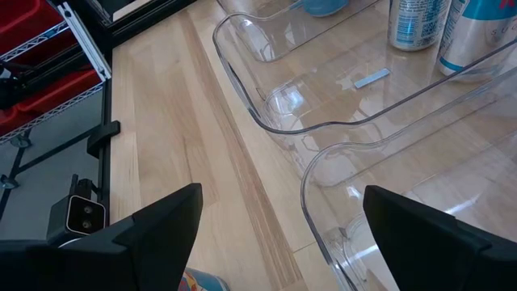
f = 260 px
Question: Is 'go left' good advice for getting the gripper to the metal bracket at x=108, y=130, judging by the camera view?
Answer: yes

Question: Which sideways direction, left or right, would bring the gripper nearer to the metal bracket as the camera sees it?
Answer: left

